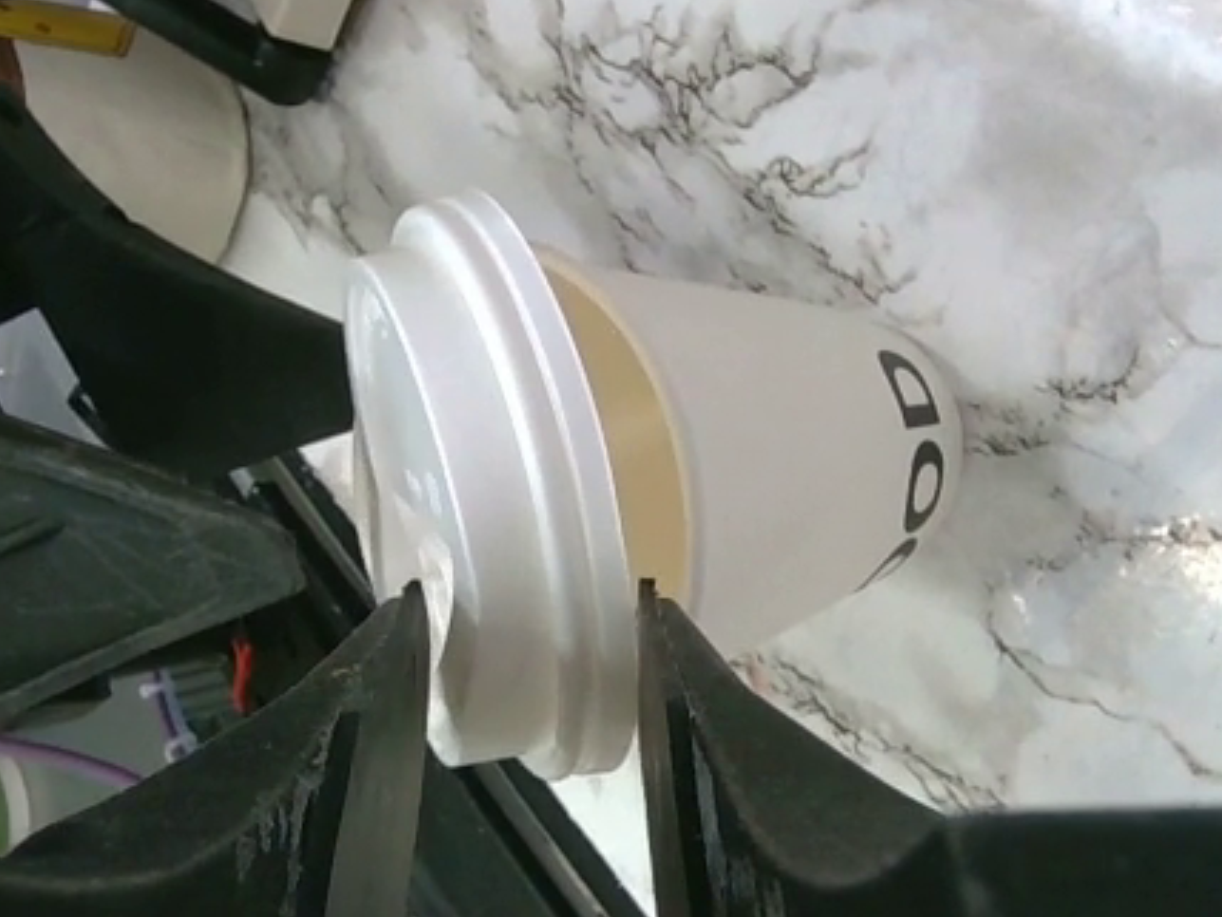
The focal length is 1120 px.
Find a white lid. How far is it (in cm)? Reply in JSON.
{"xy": [485, 488], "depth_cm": 14.7}
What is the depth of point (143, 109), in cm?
41.3
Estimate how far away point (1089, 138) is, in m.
0.223
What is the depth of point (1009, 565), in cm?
24.5
